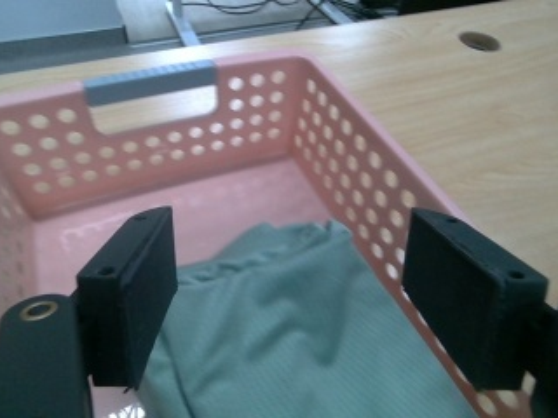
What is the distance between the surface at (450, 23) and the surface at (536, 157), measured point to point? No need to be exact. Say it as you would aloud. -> Twenty-five centimetres.
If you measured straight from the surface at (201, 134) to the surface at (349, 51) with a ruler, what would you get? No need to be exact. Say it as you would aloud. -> Twenty-five centimetres.
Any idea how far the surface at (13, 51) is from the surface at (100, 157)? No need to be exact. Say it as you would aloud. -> One hundred sixty-six centimetres.
